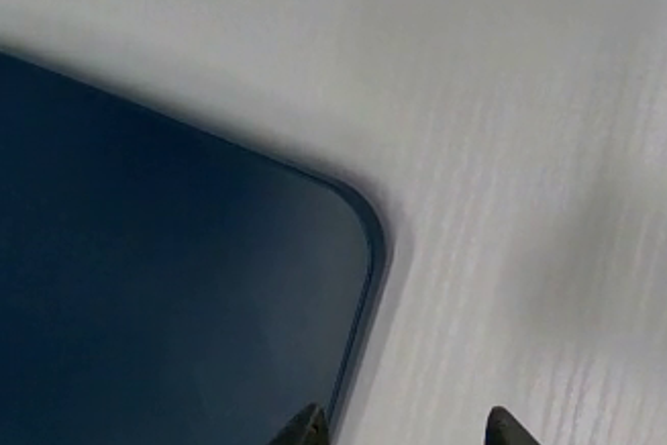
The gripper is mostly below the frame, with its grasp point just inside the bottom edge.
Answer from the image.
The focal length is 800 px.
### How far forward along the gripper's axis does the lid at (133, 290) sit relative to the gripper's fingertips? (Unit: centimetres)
11

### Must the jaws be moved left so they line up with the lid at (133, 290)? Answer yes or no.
yes

